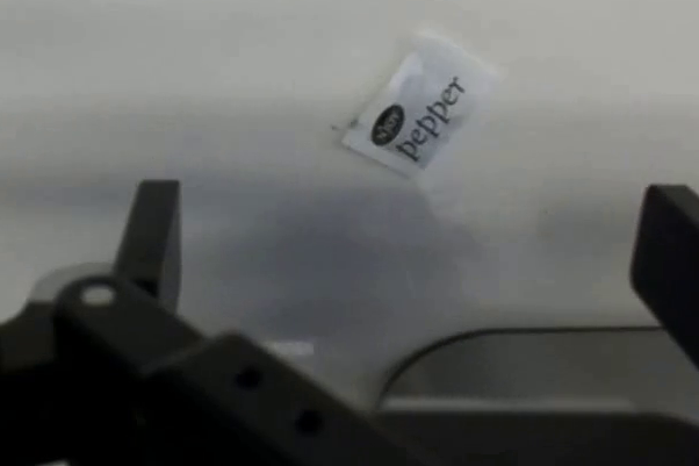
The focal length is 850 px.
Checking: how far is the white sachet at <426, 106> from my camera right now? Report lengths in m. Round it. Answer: The white sachet at <426, 106> sits about 0.23 m away.
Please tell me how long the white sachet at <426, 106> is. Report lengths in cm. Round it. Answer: 4 cm.
